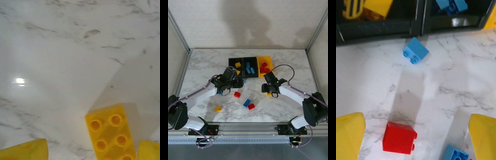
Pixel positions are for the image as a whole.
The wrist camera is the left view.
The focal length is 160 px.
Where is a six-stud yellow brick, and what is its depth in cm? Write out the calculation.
Location: (113, 136)
Edges: (92, 143), (130, 133)
Apparent size = √((130 - 92)² + (143 - 133)²) = 39 px
Physical size ≈ 3.1 cm
Distance = focal length · physical size / apparent size = 160 · 3.1 / 39 = 12.7 cm
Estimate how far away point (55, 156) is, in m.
0.151
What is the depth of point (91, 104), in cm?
14.4
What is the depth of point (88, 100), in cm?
14.4
